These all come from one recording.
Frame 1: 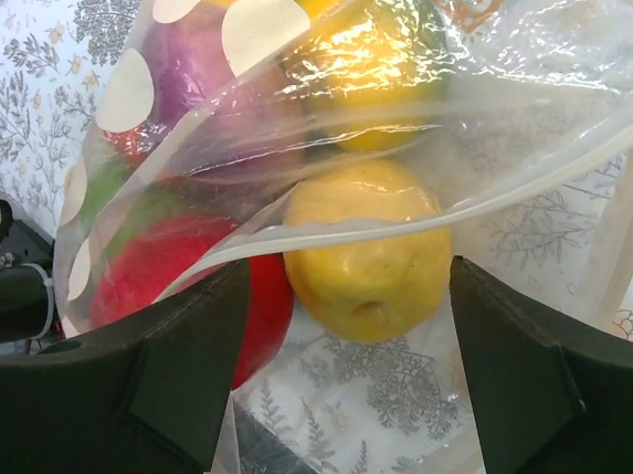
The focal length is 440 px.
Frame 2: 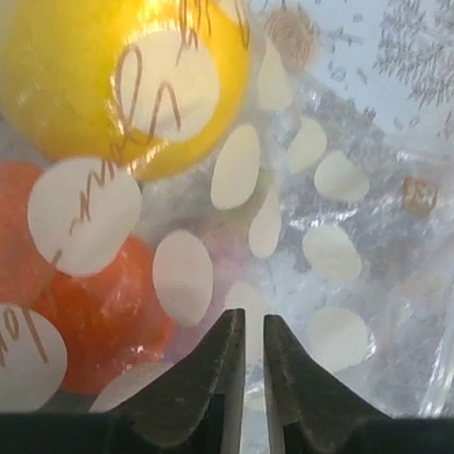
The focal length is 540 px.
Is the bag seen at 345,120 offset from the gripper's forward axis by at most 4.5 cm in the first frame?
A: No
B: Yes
B
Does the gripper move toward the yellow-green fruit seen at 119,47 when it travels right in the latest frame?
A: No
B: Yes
A
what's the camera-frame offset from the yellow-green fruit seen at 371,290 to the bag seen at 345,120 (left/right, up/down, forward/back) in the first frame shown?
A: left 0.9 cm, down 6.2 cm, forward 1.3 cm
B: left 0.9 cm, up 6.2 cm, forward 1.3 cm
B
